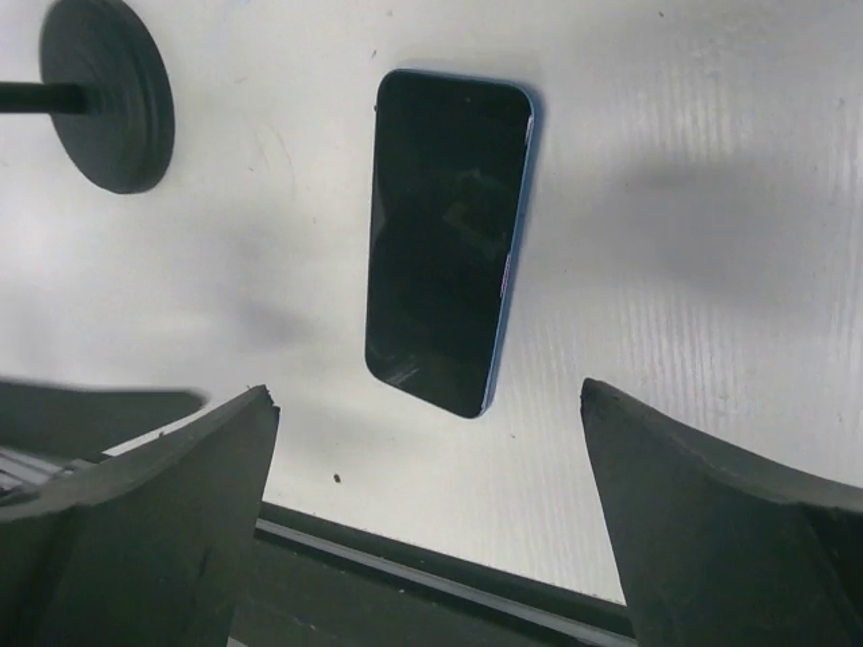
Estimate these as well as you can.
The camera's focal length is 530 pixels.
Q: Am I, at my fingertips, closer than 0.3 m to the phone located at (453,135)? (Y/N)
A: Y
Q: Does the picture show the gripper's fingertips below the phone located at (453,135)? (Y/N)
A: Y
